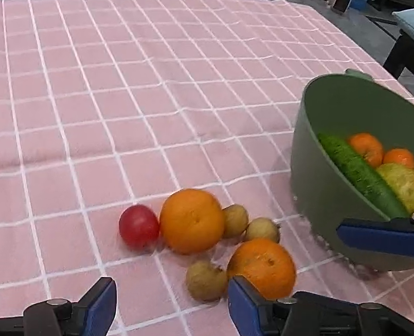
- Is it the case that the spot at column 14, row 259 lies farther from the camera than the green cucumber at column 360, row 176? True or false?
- False.
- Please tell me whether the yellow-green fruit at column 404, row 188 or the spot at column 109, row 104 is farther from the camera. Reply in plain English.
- Given the yellow-green fruit at column 404, row 188 and the spot at column 109, row 104, the farther one from the lens is the spot at column 109, row 104.
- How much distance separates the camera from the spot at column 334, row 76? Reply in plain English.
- The camera sees the spot at column 334, row 76 at a depth of 334 mm.
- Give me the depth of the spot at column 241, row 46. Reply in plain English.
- From the look of it, the spot at column 241, row 46 is 495 mm from the camera.
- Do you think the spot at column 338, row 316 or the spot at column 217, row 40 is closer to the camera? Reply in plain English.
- The spot at column 338, row 316 and the spot at column 217, row 40 differ in depth, and the closer of them is the spot at column 338, row 316.
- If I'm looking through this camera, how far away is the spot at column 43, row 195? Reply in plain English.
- The spot at column 43, row 195 appears at a camera distance of 261 mm.
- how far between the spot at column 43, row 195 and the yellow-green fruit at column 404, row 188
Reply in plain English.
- The yellow-green fruit at column 404, row 188 lies at a distance from the spot at column 43, row 195 of about 285 mm.
